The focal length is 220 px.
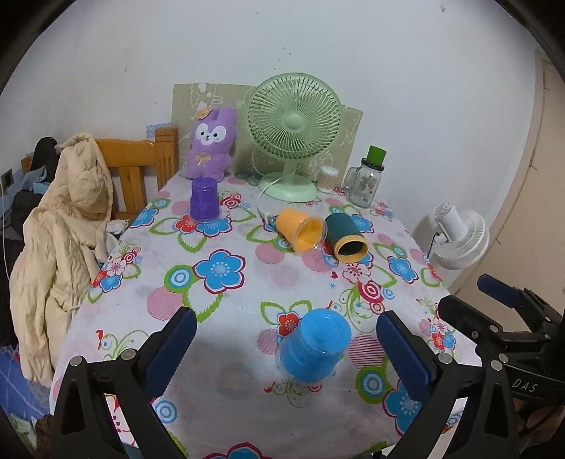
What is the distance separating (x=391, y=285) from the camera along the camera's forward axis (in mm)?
380

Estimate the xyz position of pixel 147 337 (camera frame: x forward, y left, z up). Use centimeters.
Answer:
(22.0, 17.6, -11.6)

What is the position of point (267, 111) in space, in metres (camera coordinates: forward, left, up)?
(0.400, 0.036, 0.289)

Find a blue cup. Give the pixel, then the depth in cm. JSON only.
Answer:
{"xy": [314, 344], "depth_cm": 18.2}

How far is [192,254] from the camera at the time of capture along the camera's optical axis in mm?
351

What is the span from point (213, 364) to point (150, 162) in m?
0.637

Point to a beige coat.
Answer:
[67, 226]

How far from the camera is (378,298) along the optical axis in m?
0.347

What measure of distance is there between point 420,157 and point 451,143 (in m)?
0.185

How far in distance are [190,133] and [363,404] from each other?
0.770 m

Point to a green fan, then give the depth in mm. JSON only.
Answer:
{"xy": [292, 134], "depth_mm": 421}

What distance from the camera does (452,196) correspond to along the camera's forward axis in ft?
2.569

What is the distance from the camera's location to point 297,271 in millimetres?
367

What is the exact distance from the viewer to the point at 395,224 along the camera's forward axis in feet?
1.953

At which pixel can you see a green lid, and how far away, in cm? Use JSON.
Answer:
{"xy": [376, 156], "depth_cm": 54.1}

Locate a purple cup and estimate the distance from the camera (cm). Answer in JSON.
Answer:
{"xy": [204, 199], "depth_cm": 39.6}

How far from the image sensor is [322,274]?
37.1 centimetres

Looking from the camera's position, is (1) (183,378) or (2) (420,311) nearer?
(1) (183,378)

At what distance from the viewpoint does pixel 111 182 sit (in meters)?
0.565

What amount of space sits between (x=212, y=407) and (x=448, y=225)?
909 mm

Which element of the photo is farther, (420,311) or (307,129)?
(307,129)

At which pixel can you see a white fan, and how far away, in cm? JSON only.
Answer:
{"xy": [459, 236], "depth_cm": 66.4}

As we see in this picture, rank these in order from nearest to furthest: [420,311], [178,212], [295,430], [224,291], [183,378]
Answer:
[295,430], [183,378], [224,291], [420,311], [178,212]
